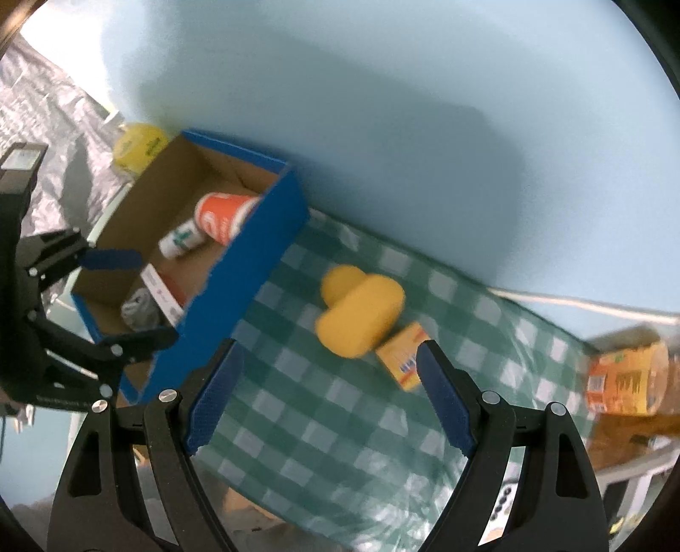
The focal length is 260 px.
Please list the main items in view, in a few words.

Open box, red cup, yellow objects, checked cloth, small carton, orange-labelled container, robot gripper

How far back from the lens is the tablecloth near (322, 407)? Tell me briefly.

About 29.5 cm.

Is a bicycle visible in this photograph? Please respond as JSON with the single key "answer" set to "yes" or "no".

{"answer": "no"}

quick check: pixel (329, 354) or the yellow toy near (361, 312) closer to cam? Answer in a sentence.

Pretty sure it's the yellow toy near (361, 312).

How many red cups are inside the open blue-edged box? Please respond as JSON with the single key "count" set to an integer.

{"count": 1}

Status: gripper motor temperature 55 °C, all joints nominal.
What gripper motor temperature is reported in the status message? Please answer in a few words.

55 °C

